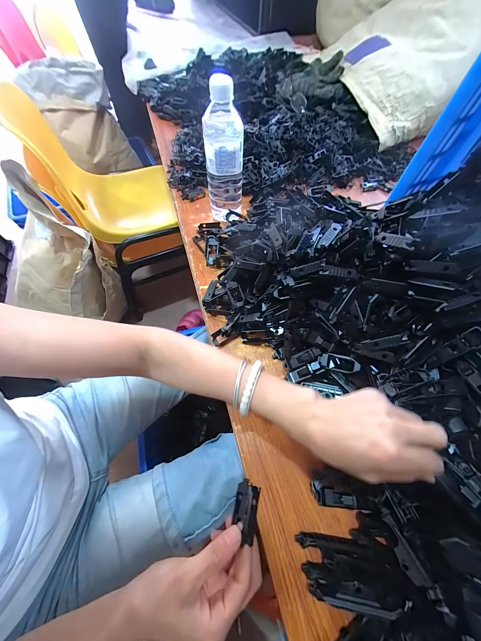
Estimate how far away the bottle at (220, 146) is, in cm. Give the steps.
Endpoints: (217, 72), (231, 211)
True size ≈ 24.0 cm
Size in the image = √((231 − 217)² + (211 − 72)²) = 140 px
Focal length ≈ 230 px
Distance from the camera = focal length × true size / size in the image = 230 × 24.0 / 140 = 39.4 cm
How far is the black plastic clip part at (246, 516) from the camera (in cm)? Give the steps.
Endpoints: (247, 479), (241, 546)
True size ≈ 6.8 cm
Size in the image = √((247 − 241)² + (546 − 479)²) = 67 px
Distance from the camera = focal length × true size / size in the image = 230 × 6.8 / 67 = 23.3 cm
